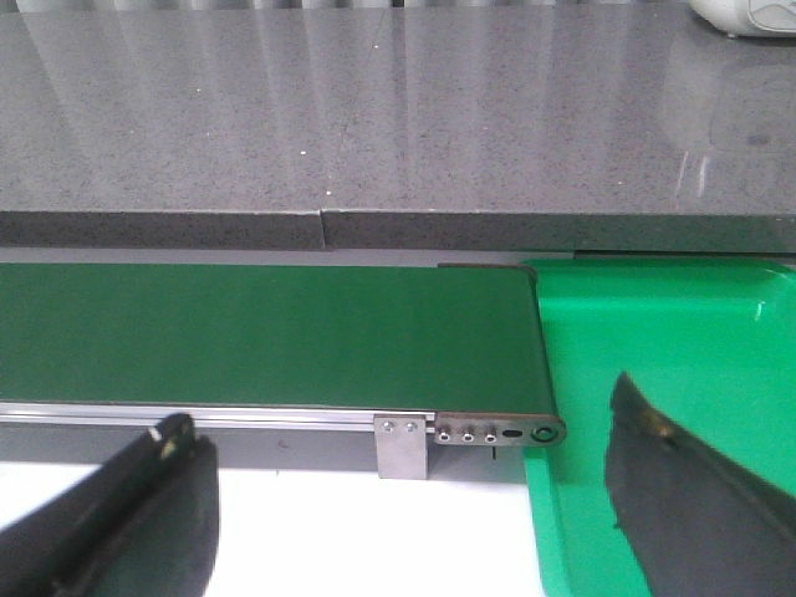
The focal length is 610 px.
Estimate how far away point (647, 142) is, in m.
0.607
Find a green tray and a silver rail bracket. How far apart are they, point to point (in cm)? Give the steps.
Green tray: pixel (697, 336), depth ~ 52.6 cm
Silver rail bracket: pixel (402, 445), depth ~ 40.2 cm
Offset in the image plane ~ 26.0 cm
Depth offset = 52.6 - 40.2 = 12.4 cm
Distance = sqrt(offset in the image plane**2 + depth offset**2) = sqrt(26.0**2 + 12.4**2) = 28.8 cm
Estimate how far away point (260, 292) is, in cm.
48.0
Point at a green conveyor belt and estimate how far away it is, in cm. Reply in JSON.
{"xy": [249, 336], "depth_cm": 44.5}
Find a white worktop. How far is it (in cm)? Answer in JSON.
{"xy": [322, 535], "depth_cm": 39.9}
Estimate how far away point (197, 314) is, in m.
0.465
